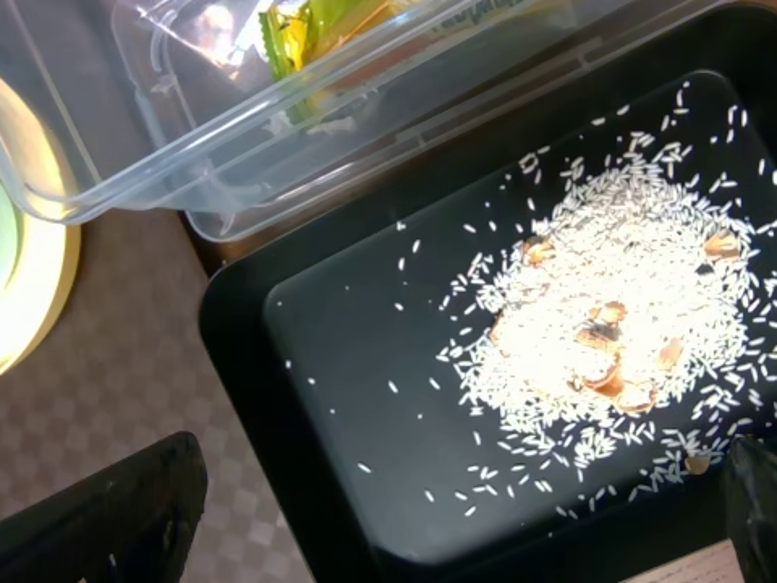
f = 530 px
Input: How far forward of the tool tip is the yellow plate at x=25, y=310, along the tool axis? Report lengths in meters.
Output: 0.173 m
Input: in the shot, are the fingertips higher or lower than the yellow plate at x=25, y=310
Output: lower
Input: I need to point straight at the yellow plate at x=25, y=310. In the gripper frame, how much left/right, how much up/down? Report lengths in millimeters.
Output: left 230 mm / down 54 mm
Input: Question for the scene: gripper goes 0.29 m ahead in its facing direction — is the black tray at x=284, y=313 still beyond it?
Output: no
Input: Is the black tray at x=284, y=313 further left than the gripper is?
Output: yes
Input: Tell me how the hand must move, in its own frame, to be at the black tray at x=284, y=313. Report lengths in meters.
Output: left 0.088 m / down 0.050 m / forward 0.164 m
